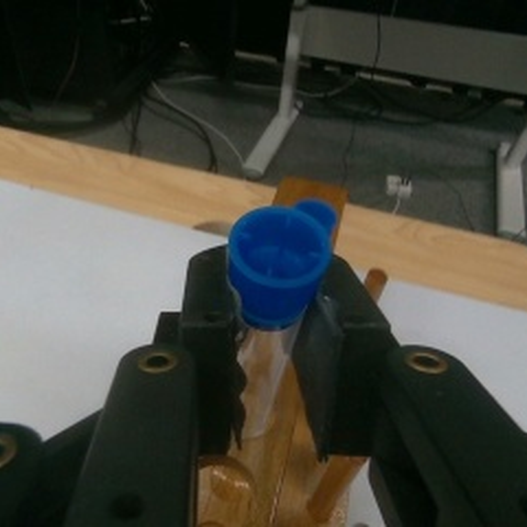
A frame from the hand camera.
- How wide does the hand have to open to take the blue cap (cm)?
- About 1.6 centimetres.
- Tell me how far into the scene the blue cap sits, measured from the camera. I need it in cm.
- About 8.6 centimetres.
